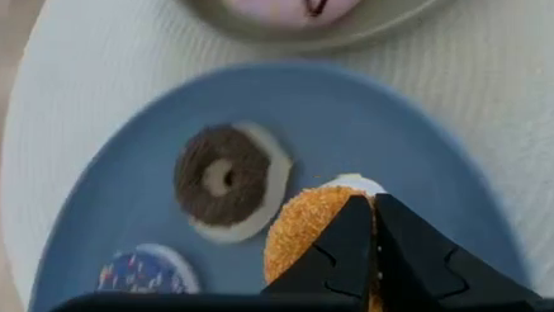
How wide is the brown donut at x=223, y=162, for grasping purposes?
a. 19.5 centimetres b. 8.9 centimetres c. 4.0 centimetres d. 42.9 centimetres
c
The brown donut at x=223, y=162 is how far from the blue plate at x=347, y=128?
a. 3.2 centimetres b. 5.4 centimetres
b
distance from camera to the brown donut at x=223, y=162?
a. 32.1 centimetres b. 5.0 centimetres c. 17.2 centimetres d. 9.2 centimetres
c
